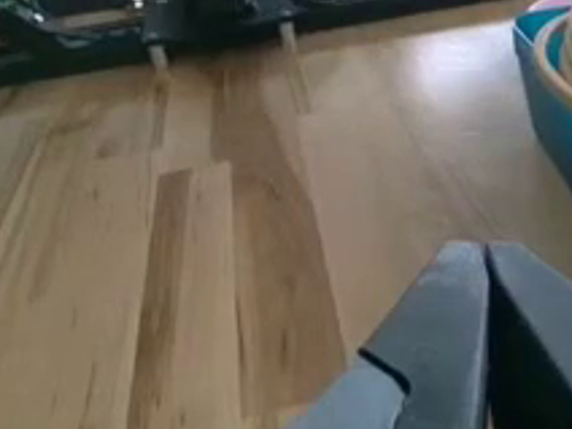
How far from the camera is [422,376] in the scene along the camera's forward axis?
0.07m

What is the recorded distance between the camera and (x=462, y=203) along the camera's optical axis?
1.499ft

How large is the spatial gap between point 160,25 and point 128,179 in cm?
23.0

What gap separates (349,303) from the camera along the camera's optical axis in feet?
1.32

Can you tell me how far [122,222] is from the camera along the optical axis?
50.9 centimetres

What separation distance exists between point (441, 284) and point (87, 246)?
0.42 metres

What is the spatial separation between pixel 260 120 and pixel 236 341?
0.24 meters

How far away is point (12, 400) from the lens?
1.279 ft

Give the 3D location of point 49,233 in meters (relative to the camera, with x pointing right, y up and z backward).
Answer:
(-0.128, -0.009, -0.511)

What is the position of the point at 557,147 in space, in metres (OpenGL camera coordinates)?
(0.145, 0.036, -0.452)

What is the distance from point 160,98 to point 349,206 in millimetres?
242

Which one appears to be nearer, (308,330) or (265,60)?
(308,330)

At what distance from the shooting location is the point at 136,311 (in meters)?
0.43

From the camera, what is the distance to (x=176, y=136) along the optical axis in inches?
23.65

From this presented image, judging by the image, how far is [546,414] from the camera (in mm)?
75

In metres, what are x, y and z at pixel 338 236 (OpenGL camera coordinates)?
(0.029, -0.011, -0.454)

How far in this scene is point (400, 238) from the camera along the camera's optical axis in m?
0.44

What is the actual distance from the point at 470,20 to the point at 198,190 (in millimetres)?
309

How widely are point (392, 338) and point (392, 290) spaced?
328mm
